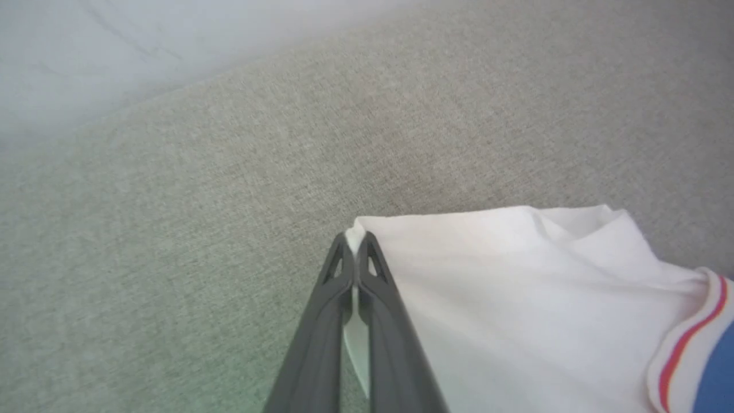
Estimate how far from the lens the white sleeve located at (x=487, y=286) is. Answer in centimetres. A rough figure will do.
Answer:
11
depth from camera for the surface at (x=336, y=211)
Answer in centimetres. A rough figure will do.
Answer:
13
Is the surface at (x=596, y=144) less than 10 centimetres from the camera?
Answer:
Nope
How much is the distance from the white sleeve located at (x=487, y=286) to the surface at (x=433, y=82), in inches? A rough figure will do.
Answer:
5
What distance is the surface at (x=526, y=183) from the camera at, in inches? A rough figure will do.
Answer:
5
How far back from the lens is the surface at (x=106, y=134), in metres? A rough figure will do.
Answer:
0.15
